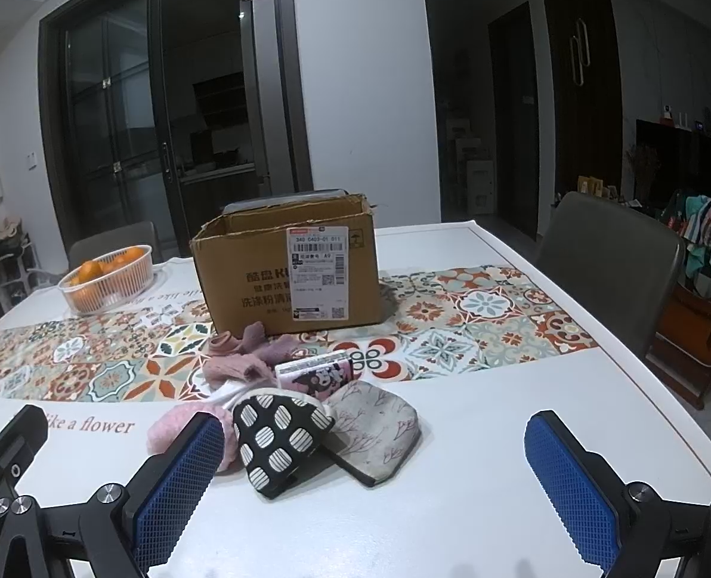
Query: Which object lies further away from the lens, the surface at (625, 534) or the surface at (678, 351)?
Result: The surface at (678, 351).
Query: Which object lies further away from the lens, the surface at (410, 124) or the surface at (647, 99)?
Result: The surface at (647, 99).
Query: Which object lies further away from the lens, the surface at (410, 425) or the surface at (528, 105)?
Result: The surface at (528, 105).
